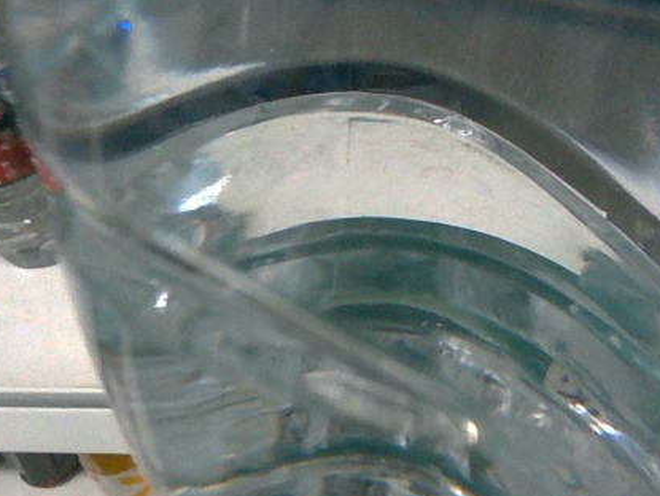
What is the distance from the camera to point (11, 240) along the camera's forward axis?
0.386 m

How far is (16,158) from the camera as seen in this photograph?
34.3cm

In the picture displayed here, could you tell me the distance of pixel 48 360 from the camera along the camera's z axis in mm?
346

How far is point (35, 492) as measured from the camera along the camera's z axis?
613 mm

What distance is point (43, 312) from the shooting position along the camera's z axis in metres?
0.373

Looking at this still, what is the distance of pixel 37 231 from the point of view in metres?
0.379
